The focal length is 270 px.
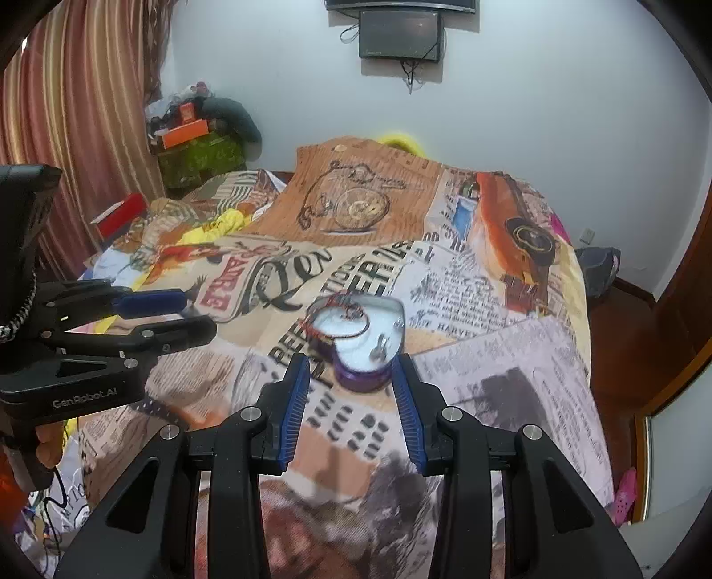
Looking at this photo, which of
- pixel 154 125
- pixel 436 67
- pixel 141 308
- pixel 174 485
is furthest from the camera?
pixel 154 125

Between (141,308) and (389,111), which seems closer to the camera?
(141,308)

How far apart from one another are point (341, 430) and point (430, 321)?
0.532 ft

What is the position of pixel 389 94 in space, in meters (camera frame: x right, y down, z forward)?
(0.217, -1.024, 1.128)

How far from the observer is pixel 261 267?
37.9 cm

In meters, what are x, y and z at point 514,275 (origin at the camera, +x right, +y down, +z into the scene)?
(0.357, -0.040, 0.509)

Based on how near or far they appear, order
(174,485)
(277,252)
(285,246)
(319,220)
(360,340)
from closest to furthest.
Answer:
(174,485), (360,340), (277,252), (285,246), (319,220)

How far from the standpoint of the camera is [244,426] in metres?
0.071

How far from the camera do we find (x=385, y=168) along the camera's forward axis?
64.9 centimetres

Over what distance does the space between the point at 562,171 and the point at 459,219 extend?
1.081 meters

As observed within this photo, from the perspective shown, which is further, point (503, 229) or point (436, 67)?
point (436, 67)

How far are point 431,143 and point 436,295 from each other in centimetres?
125.0

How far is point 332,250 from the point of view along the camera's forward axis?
449 mm

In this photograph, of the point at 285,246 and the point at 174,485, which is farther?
the point at 285,246

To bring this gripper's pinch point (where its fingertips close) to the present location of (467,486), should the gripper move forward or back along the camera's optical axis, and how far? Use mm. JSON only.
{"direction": "back", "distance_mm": 81}

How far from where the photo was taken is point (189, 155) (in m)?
1.251

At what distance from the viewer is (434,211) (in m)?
0.557

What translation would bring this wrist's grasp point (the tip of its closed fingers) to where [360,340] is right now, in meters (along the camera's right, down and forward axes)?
(0.011, 0.005, 0.120)

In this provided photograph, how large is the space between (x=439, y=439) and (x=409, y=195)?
0.609 m

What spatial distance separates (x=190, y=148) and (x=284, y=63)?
0.729 m

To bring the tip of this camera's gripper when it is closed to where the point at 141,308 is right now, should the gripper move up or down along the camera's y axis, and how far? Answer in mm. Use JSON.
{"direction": "up", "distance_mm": 27}

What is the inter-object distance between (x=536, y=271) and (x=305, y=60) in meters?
1.524

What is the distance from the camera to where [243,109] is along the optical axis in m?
1.307

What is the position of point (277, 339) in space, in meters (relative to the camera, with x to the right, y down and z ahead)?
(-0.071, 0.046, 0.274)

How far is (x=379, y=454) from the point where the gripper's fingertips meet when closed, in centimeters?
11.2

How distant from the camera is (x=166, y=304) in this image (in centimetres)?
16.9

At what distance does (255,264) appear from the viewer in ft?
1.249
